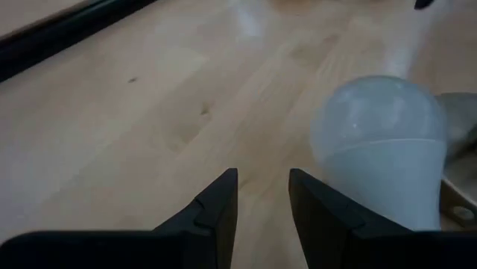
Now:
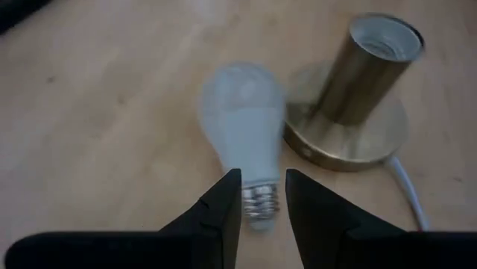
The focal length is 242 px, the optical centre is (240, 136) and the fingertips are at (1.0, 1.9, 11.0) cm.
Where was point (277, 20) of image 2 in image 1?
[384, 45]
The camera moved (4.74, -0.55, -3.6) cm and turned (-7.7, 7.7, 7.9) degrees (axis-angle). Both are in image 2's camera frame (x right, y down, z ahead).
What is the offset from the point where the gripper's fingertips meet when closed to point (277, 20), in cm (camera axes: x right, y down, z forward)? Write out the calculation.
Match in image 1: (384, 45)
Lens distortion: small
Without the rotation = (384, 45) rotated by (7.7, -7.7, -7.9) degrees = (335, -4)
Shift in x = 335 - 277 = 58 px
Pixels from centre = 335 - 240 = 95 px
Depth = (focal length * move right - pixels from centre * move ahead) / shift = (242 * 4.74 - 95 * (-3.6)) / 58 = (1147.08 - (-342)) / 58 = 1489.08 / 58 = 25.7 cm
Right of the camera = (x - centre x) * depth / focal length = (277 - 240) * 25.7 / 242 = 3.9 cm
Down from the camera = (y - centre y) * depth / focal length = (20 - 136) * 25.7 / 242 = -12.3 cm
Offset = (right, down, depth) - fingertips = (3.9, -12.3, 25.7) - (1.0, 1.9, 11.0) = (2.9, -14.2, 14.7) cm
If I closed now, would that point be between the fingertips? no
